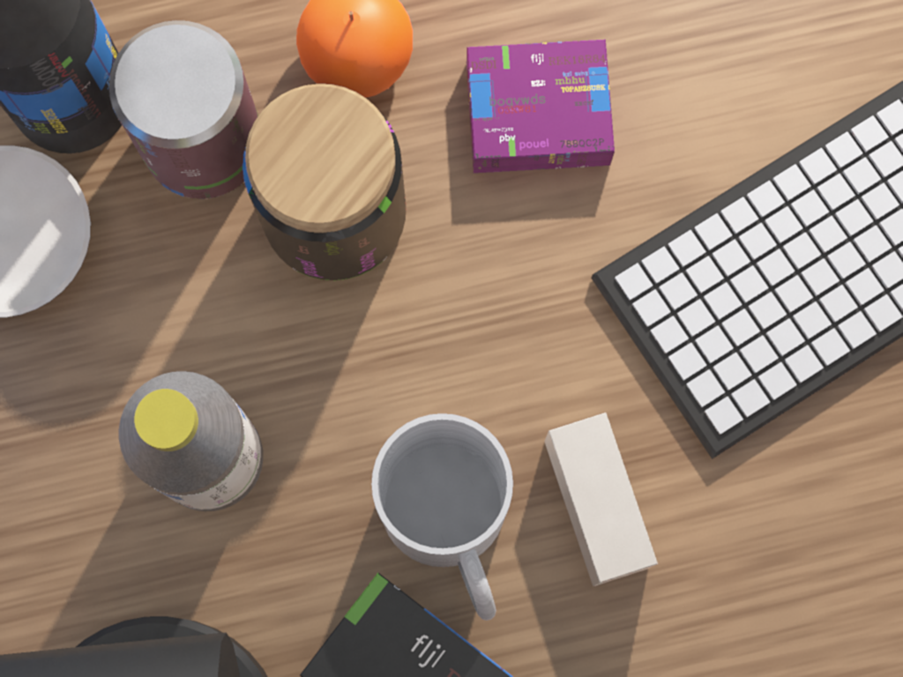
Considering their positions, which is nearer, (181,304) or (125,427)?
(125,427)

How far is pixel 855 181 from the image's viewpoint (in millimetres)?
1010

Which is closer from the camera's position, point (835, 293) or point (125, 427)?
point (125, 427)

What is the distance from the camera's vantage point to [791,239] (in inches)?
39.63

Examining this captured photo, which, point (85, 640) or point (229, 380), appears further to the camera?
point (229, 380)

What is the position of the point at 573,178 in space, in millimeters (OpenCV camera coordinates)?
(75, -98, 1028)

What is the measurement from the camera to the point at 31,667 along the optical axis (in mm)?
812

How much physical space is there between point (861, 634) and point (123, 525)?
0.435 metres

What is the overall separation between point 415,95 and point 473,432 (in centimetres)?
24.4

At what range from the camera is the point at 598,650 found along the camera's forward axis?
97.4cm

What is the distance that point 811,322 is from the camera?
39.13 inches

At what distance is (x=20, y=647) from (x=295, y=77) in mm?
379

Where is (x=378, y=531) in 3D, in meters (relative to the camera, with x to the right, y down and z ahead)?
(-0.043, 0.113, 0.987)

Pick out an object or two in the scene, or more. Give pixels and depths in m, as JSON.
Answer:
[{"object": "can", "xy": [184, 107], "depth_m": 0.921}, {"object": "block", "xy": [600, 499], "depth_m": 0.945}]

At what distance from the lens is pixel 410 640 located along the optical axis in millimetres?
910

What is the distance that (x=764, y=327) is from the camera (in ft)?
3.258

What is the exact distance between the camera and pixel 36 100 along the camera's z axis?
93.4cm

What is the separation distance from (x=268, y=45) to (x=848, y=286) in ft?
1.256
